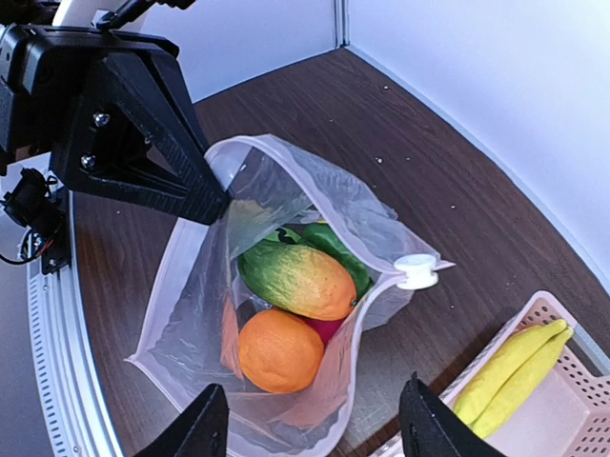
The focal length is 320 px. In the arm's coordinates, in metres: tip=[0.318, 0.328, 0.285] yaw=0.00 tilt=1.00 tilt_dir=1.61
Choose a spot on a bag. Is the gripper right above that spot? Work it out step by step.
Bag: at (278, 183)
Where the gripper would land: (331, 411)
Gap right in the image: about -0.014 m
Gap up in the image: about 0.085 m
Image right, in the arm's axes = (cos(yaw), sin(yaw)) = (cos(0.00), sin(0.00)) = (1.000, 0.000)
Image up, in the arm's axes = (-sin(yaw), cos(yaw)) = (0.000, 1.000)
Move = gap right * image right + gap up * image up = -0.014 * (1.000, 0.000) + 0.085 * (0.000, 1.000) = (-0.014, 0.085) m
Target = tip + move = (0.318, 0.328) + (-0.014, 0.085) = (0.304, 0.413) m
Distance to move = sqrt((-0.014)^2 + 0.085^2) = 0.086 m
Lined up (within 0.02 m)? 0.086 >= 0.02, so no
